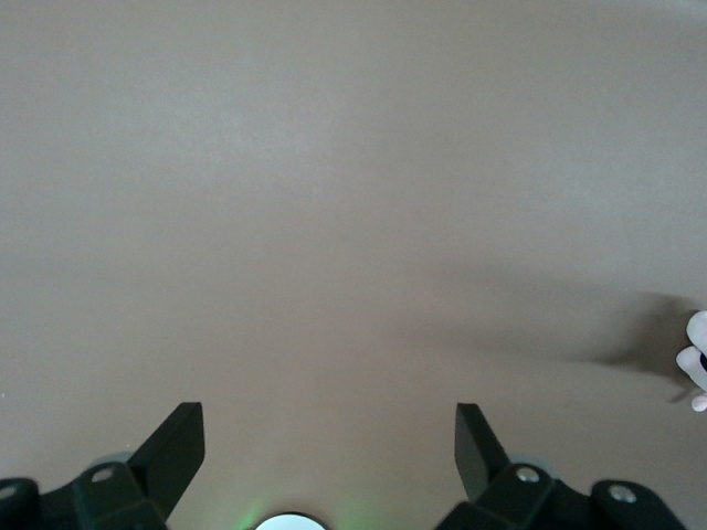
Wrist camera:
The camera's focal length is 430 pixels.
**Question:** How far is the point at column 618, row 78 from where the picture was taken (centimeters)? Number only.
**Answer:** 54.5

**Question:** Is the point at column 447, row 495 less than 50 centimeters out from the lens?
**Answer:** no

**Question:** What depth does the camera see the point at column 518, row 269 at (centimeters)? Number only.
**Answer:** 59.3

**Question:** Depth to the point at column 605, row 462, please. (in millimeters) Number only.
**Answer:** 633

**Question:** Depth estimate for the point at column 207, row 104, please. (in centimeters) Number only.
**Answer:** 57.9

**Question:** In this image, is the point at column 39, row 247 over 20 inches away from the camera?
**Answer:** yes

